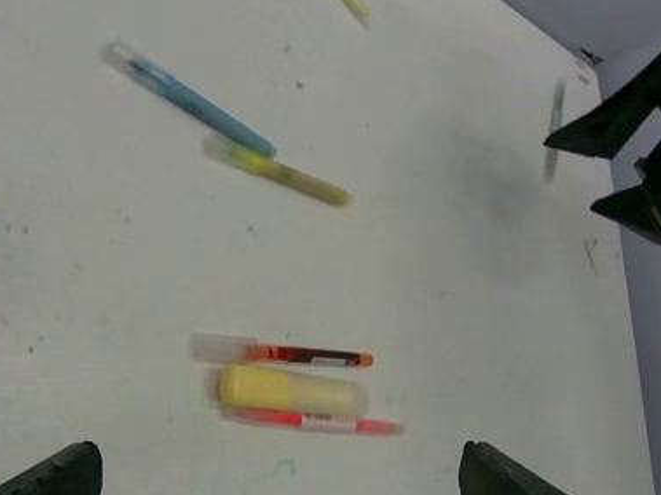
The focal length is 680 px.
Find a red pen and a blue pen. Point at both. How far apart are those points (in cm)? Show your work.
Red pen: pixel (208, 347), depth ≈ 39.0 cm
Blue pen: pixel (119, 53), depth ≈ 38.0 cm
Offset in the image plane ≈ 17.3 cm
Depth offset = 39.0 - 38.0 = 1.0 cm
Total distance = sqrt(offset in the image plane^2 + depth offset^2) = sqrt(17.3^2 + 1.0^2) = 17.3 cm
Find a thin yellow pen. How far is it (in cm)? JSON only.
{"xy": [220, 149], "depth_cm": 42.0}
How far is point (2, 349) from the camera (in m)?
0.31
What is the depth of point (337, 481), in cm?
44.4
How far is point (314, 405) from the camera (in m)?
0.42
